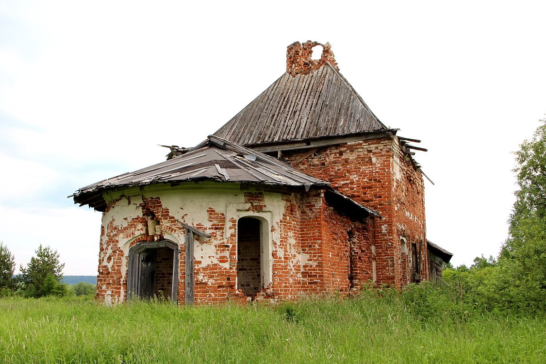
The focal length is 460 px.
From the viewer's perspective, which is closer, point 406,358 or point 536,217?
point 406,358

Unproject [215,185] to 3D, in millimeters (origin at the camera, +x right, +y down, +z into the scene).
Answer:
(-1176, 74, 9461)

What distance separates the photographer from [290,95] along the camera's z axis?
16.1 m

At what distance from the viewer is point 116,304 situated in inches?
362

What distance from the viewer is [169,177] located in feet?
30.2

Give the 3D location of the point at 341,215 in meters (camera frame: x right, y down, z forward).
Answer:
(1.68, 0.83, 11.44)

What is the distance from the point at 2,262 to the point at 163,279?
28723 millimetres

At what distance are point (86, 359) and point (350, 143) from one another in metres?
9.73

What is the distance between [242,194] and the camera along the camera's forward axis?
31.8 feet

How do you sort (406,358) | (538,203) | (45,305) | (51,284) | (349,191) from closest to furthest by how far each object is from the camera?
1. (406,358)
2. (45,305)
3. (349,191)
4. (538,203)
5. (51,284)

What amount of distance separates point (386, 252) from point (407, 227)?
76.9 inches

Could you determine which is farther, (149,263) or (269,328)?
(149,263)

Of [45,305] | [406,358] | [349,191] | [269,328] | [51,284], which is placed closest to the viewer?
[406,358]

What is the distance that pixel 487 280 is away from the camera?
9188mm

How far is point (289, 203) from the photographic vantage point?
10.3 meters

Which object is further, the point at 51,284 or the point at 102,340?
the point at 51,284

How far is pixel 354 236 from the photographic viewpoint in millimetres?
12000

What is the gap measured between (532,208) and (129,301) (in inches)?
779

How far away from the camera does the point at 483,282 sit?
936 cm

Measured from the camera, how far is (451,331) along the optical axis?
639 cm

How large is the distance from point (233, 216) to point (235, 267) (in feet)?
3.36

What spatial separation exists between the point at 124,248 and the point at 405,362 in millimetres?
6752

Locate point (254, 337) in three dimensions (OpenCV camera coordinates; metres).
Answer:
(-0.25, 2.05, 6.13)
